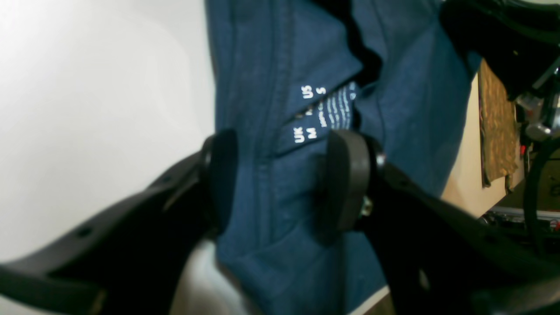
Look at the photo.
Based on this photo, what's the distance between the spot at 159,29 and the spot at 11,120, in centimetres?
5.7cm
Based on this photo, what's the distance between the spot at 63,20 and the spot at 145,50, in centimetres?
2.4cm
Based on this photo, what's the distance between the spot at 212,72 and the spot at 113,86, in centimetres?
3.6cm
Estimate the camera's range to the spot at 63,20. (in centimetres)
7.6cm
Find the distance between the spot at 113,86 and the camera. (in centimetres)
8.4cm
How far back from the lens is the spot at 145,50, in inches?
3.6in
